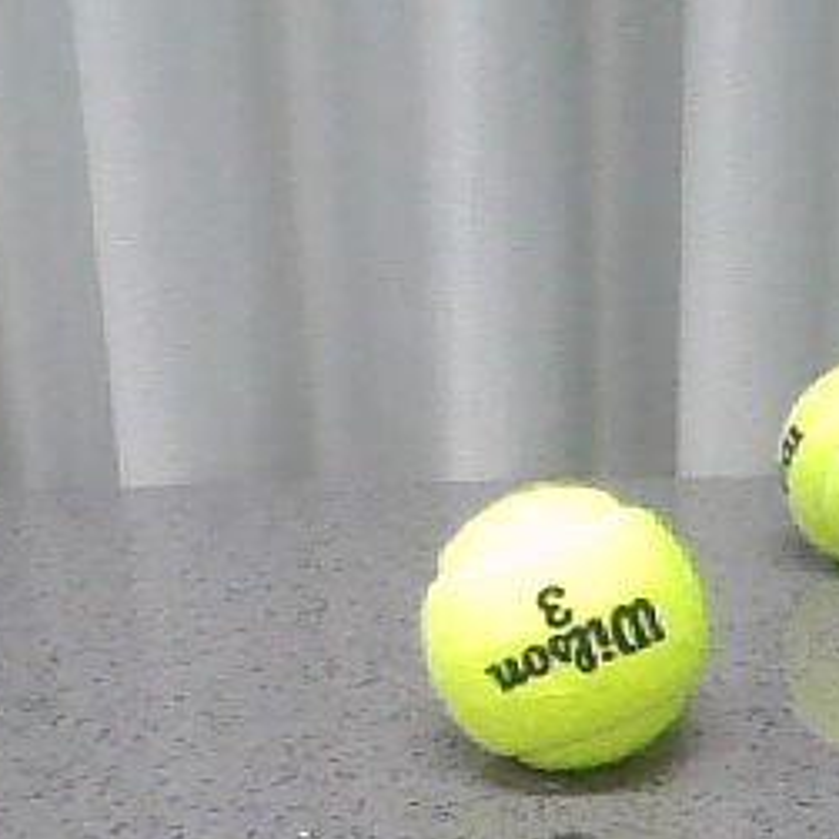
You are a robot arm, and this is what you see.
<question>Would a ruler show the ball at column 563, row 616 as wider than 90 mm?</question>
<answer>No.</answer>
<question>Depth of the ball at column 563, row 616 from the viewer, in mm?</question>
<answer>Around 358 mm.</answer>
